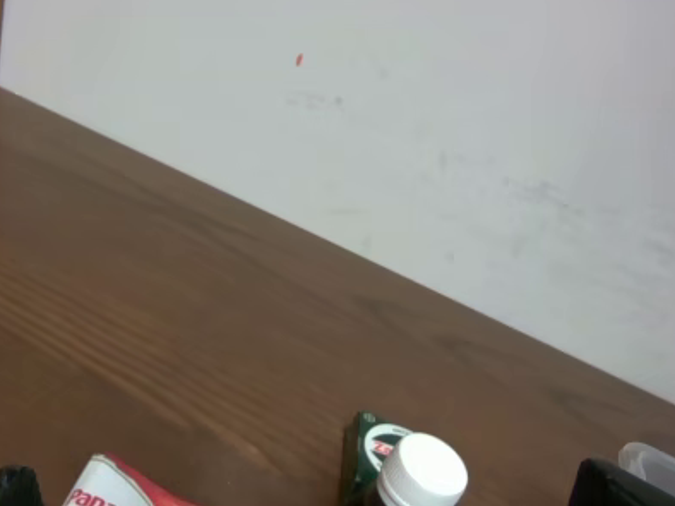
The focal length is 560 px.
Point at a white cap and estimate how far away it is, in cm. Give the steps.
Pixel: (424, 475)
Endpoints: (388, 456), (455, 504)
Span in the image = sqrt((455 - 388)^2 + (504 - 456)^2) = 82 px
Physical span: about 2.9 cm
Depth = focal length * physical span / span in the image = 560 * 2.9 / 82 = 19.8 cm
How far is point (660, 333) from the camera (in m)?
0.565
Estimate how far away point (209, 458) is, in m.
0.318
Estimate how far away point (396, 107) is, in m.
0.551
